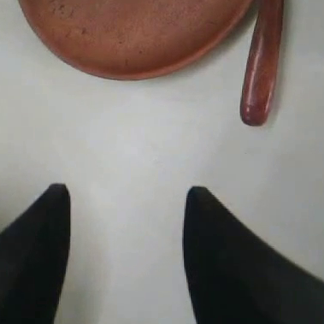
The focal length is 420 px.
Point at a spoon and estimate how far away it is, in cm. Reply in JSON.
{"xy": [267, 33], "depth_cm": 21.5}
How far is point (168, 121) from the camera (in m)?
0.249
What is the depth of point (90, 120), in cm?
26.2
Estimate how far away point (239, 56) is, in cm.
23.7
